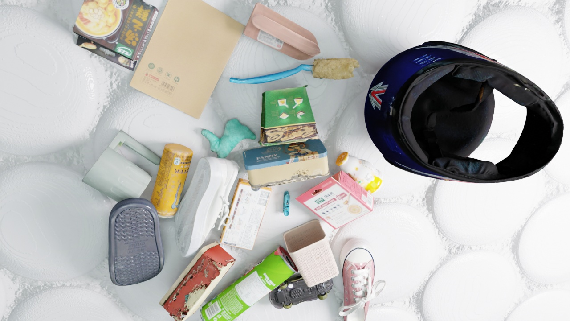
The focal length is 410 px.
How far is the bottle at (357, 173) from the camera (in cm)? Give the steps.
Edges: (339, 154), (379, 187)
Real size ≈ 11.2 cm
Size in pixels = sqrt((379 - 339)^2 + (187 - 154)^2) = 52 px
Depth = focal length * real size / size in pixels = 410 * 11.2 / 52 = 88.3 cm
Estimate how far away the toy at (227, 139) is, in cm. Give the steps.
Edges: (210, 149), (248, 126)
Real size ≈ 9.0 cm
Size in pixels = sqrt((248 - 210)^2 + (149 - 126)^2) = 44 px
Depth = focal length * real size / size in pixels = 410 * 9.0 / 44 = 83.9 cm
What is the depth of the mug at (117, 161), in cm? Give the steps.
Edges: (141, 144), (105, 195)
Real size ≈ 12.5 cm
Size in pixels = sqrt((141 - 105)^2 + (195 - 144)^2) = 62 px
Depth = focal length * real size / size in pixels = 410 * 12.5 / 62 = 82.7 cm
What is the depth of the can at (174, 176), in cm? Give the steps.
Edges: (180, 144), (159, 216)
Real size ≈ 15.3 cm
Size in pixels = sqrt((180 - 159)^2 + (216 - 144)^2) = 75 px
Depth = focal length * real size / size in pixels = 410 * 15.3 / 75 = 83.6 cm
